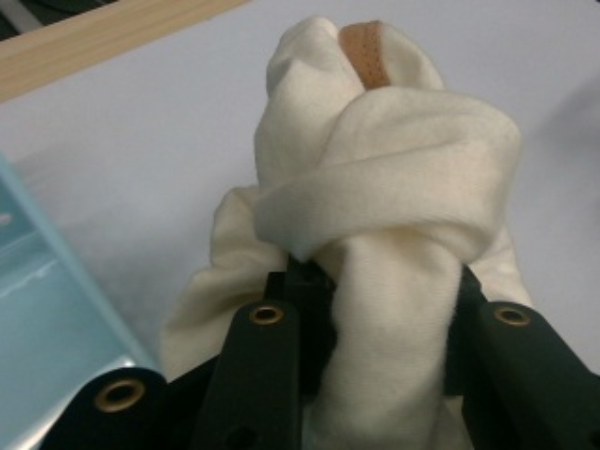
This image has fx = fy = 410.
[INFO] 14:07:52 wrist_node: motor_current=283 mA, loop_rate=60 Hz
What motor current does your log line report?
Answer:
The log line reports a motor current of 283 mA.
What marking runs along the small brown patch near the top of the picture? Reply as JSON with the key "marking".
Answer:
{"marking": "stitching"}
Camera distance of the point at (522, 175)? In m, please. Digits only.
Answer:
0.319
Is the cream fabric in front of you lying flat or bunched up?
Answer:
It is bunched up.
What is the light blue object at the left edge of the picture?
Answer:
A plastic tray or bin
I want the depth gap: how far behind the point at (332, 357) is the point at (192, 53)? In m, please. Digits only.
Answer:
0.287
